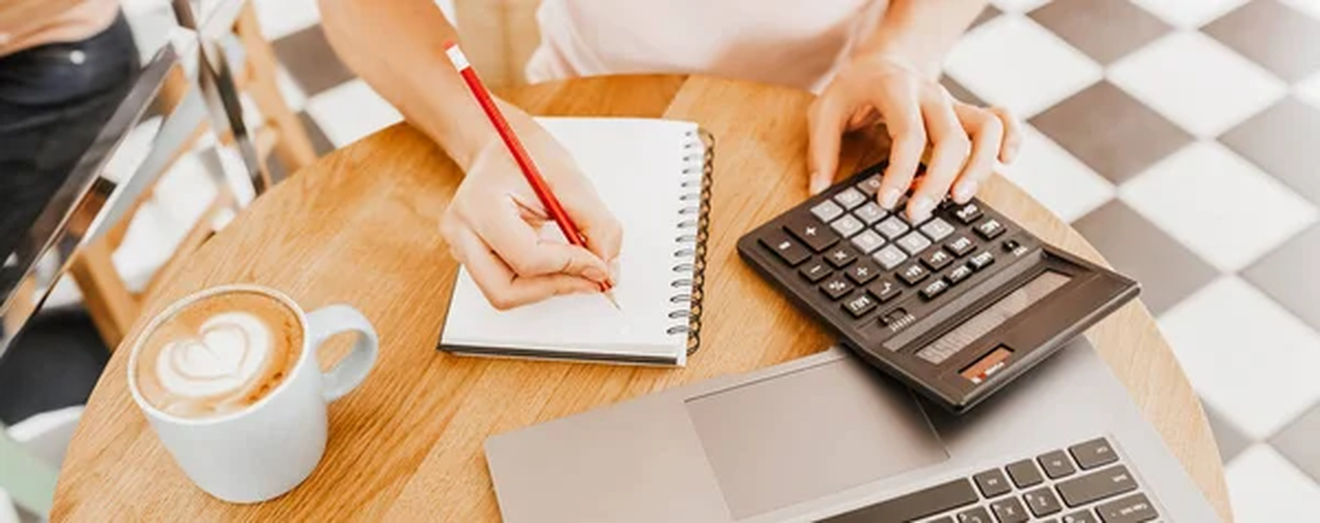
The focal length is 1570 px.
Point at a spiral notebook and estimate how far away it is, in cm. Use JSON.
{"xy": [645, 260], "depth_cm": 91.5}
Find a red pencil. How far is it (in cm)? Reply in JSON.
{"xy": [520, 152], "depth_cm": 86.1}
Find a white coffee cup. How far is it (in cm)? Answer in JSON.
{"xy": [273, 418], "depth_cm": 76.9}
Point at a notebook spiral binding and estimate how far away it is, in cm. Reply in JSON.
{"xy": [694, 236], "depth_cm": 92.9}
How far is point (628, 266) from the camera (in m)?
0.912
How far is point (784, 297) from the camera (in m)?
0.906
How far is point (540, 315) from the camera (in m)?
0.887
